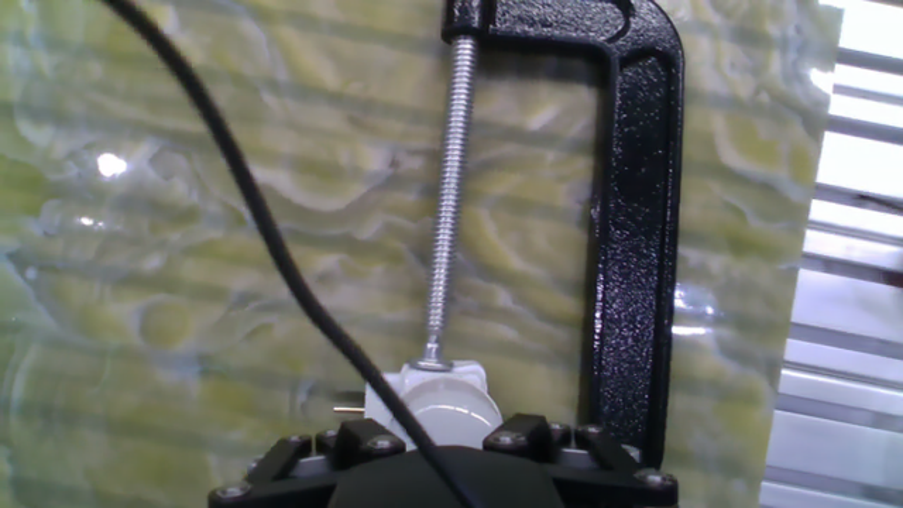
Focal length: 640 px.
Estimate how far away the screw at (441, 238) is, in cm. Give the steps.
Real size ≈ 17.3 cm
Edges: (431, 368), (459, 36)
Apparent size = sqrt((459 - 431)^2 + (368 - 36)^2) = 333 px
Distance = focal length * real size / apparent size = 640 * 17.3 / 333 = 33.2 cm
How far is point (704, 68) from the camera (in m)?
0.36
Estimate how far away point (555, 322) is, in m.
0.35
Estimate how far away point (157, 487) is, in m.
0.34
